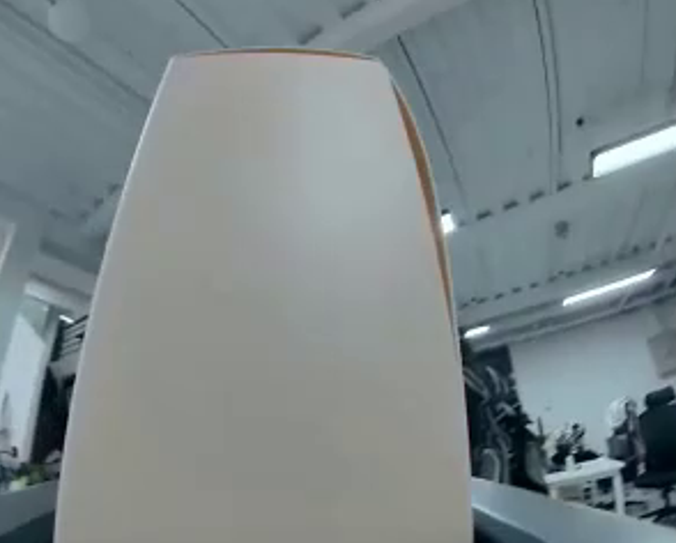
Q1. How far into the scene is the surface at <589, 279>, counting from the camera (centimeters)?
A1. It's 399 cm away.

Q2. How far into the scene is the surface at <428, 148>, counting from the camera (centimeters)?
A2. It's 228 cm away.

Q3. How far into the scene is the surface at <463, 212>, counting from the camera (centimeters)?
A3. It's 290 cm away.

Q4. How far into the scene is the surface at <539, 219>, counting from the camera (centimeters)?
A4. It's 305 cm away.

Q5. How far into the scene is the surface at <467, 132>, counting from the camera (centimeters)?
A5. It's 218 cm away.

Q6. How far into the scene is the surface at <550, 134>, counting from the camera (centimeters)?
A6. It's 223 cm away.

